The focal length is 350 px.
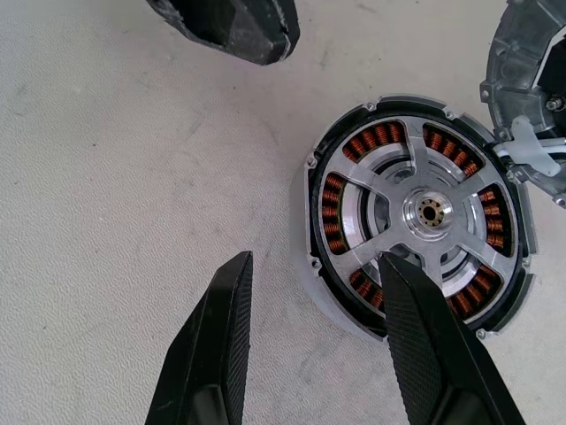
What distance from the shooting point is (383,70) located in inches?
6.68

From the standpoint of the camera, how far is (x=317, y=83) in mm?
157

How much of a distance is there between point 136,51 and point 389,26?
126 mm

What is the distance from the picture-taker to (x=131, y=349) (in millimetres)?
118

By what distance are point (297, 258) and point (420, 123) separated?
6.8 centimetres

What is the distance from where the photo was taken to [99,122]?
13.4 centimetres

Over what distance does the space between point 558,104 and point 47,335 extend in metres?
0.180

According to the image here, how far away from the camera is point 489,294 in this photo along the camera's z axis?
123mm

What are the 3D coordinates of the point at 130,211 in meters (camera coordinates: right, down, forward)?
(-0.055, -0.001, 0.129)

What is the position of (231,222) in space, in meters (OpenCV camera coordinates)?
(-0.018, 0.004, 0.135)

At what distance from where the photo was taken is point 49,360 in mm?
113

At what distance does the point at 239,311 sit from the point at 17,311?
87mm

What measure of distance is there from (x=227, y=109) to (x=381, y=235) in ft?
0.263

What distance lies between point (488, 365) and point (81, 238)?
0.126 m

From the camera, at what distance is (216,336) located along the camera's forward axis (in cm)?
6.6

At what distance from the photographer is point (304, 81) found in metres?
0.156

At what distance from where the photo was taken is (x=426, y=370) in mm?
67

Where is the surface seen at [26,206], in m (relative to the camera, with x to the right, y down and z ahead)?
(-0.089, -0.002, 0.122)
